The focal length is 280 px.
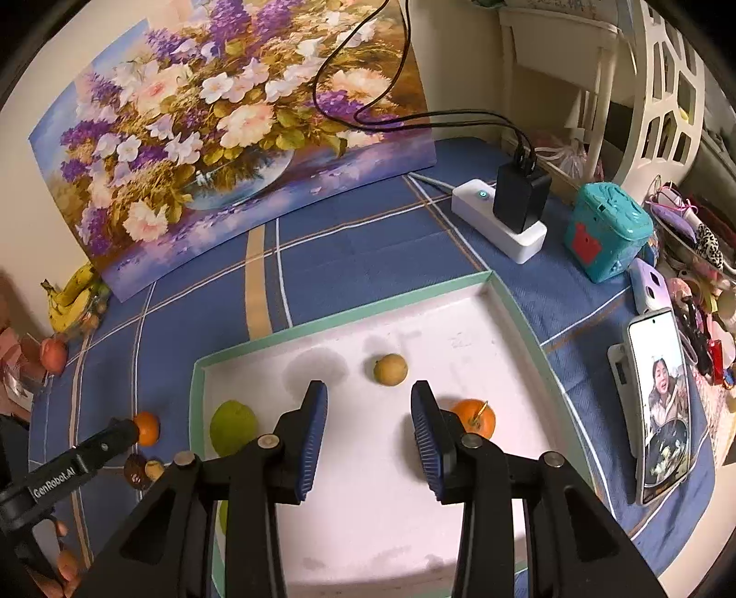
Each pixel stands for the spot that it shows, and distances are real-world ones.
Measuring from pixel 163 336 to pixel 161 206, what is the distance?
187 millimetres

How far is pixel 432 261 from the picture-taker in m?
0.282

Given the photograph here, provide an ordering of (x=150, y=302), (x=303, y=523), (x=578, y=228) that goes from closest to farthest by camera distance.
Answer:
(x=303, y=523)
(x=578, y=228)
(x=150, y=302)

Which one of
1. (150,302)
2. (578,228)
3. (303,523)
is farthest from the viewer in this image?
(150,302)

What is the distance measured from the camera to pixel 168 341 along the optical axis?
292 millimetres

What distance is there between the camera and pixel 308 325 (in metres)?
0.237

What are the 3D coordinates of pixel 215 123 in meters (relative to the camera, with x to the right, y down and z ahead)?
(-0.193, -0.244, 0.258)

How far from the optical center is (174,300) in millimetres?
330

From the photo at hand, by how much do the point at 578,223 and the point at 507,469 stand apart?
0.931 feet

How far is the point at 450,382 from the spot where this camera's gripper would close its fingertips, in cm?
10.9

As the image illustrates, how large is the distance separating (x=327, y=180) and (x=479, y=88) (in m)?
0.331

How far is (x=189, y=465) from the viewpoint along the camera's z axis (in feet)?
0.201

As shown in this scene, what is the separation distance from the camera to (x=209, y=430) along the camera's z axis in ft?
0.711

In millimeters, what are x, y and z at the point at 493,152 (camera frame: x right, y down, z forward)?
(220, -283, 392)

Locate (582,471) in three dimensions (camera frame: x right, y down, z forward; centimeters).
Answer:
(15.4, 11.2, 13.4)

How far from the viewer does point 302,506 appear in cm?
18.0

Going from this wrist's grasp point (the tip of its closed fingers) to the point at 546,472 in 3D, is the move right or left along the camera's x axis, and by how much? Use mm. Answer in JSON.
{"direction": "right", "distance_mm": 50}

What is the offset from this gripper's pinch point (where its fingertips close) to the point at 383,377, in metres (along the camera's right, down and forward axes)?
(0.012, 0.011, 0.083)

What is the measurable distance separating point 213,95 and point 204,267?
0.241 m

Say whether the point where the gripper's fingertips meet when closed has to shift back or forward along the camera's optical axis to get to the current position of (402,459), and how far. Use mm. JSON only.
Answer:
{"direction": "forward", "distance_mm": 60}

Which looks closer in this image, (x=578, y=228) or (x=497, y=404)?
(x=497, y=404)

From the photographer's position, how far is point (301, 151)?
320 mm

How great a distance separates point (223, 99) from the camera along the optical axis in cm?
24.0

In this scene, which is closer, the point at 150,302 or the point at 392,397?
the point at 392,397

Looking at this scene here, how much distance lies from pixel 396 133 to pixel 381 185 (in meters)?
0.081

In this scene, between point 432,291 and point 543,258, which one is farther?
point 543,258

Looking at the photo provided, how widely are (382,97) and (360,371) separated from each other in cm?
34.0
